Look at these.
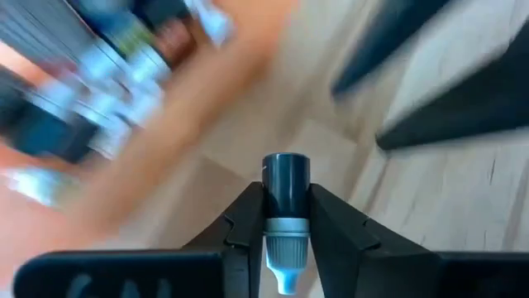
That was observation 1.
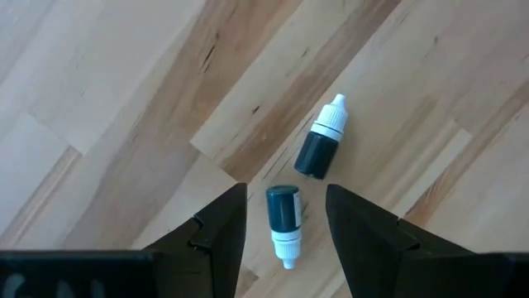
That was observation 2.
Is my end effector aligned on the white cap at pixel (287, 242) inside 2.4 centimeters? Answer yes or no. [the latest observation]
no
